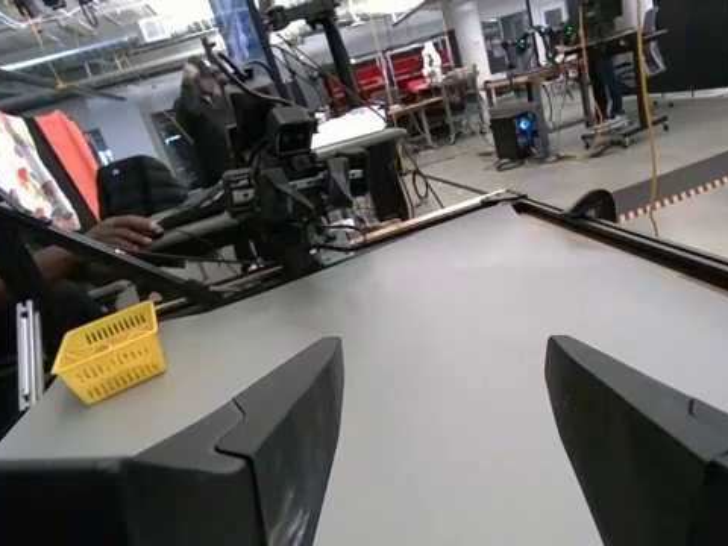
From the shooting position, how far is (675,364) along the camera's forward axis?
32.9 cm

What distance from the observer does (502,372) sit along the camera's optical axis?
0.387 m

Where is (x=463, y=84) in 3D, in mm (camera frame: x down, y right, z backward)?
(-1897, 1004, -4915)

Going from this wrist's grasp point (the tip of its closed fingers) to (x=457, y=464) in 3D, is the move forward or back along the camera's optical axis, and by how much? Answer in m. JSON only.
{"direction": "forward", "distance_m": 0.205}

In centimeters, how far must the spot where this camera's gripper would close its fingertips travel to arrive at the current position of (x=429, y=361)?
33.6

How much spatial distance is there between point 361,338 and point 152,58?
15.387 ft

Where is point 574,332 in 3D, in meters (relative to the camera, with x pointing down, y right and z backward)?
(0.051, 0.178, -0.405)

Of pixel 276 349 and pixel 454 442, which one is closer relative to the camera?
pixel 454 442

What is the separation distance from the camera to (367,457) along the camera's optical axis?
0.349m

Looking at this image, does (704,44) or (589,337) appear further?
(704,44)

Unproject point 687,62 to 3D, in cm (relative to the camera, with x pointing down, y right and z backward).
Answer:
(-209.5, 322.4, -466.7)

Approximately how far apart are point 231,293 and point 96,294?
0.211m

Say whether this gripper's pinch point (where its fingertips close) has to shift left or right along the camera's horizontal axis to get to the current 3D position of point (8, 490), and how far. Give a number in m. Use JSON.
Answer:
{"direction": "left", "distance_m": 0.044}

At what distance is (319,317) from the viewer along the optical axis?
59.9 centimetres

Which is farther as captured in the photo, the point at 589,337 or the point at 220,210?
the point at 220,210

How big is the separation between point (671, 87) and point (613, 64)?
4.808 ft

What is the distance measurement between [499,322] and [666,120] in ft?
15.799

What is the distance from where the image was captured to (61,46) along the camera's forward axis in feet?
13.744

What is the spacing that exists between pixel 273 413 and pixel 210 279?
0.846m

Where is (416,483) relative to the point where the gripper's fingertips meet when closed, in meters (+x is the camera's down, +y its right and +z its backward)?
(0.114, 0.015, -0.203)

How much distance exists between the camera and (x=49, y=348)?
2.303ft

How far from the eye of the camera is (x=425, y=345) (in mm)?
466

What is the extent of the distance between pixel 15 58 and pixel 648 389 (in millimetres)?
5243

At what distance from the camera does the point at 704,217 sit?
7.863 feet

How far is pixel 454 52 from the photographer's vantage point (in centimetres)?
494.2

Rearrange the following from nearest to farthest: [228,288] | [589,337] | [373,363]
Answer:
[589,337] < [373,363] < [228,288]

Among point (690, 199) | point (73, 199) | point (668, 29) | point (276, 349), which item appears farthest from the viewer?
point (668, 29)
